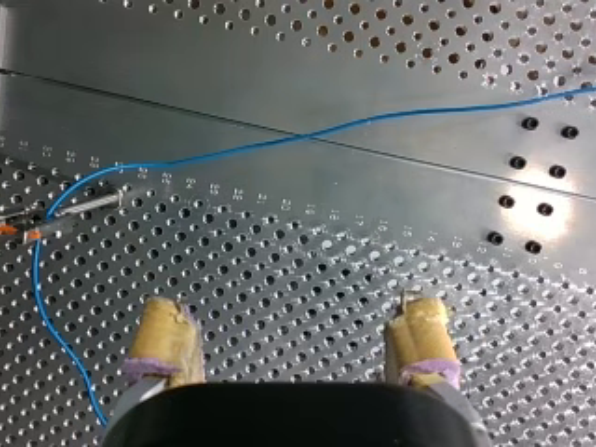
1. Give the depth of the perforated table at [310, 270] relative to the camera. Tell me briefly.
Looking through the camera, the perforated table at [310, 270] is about 460 mm away.
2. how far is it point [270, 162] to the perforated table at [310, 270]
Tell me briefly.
The distance from point [270, 162] to the perforated table at [310, 270] is 94 mm.
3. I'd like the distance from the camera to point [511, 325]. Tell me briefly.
In this image, the depth of point [511, 325] is roughly 458 mm.
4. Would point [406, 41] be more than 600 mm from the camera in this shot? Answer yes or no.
no
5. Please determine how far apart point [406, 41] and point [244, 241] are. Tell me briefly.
Straight-line distance, point [406, 41] to point [244, 241]: 198 mm.
